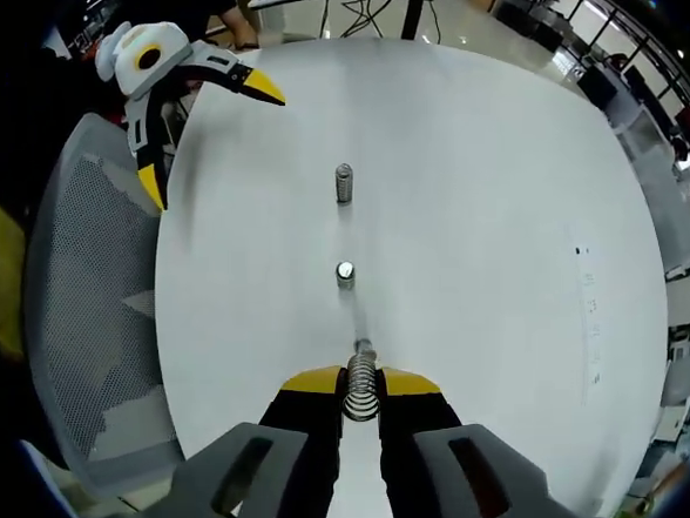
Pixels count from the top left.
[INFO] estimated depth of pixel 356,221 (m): 0.257
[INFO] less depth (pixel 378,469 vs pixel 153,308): pixel 378,469
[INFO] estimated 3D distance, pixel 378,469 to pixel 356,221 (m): 0.270
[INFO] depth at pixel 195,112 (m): 0.308
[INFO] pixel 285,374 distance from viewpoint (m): 0.219
